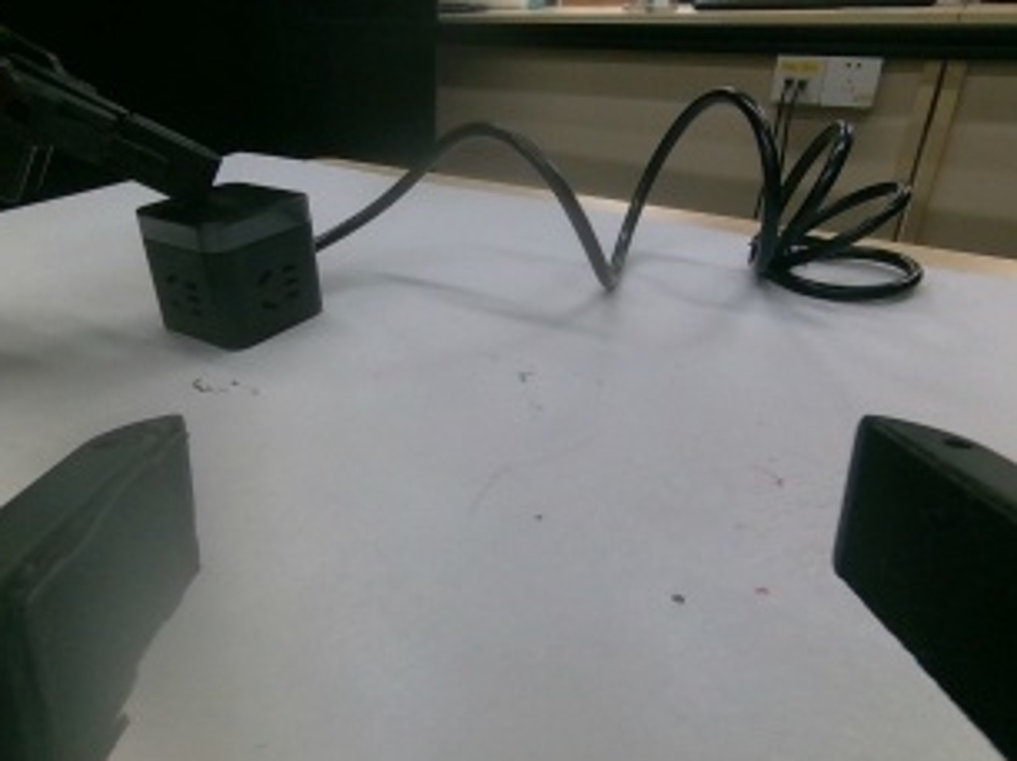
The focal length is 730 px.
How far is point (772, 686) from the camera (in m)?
0.158
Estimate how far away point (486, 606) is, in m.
0.182
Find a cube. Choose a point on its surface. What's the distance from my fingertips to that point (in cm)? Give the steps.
Where the fingertips would meet: at (504, 440), depth ≈ 11.2 cm
Cube: at (234, 264), depth ≈ 29.7 cm
Forward = object depth − fingertip depth = 29.7 − 11.2 = 18.5 cm
Right of the fingertips ≈ -9.7 cm
Down from the fingertips ≈ -6.2 cm
Distance = √(forward² + right² + down²) = √(18.5² + (-9.7)² + (-6.2)²) = 21.8 cm
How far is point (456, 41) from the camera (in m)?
1.601
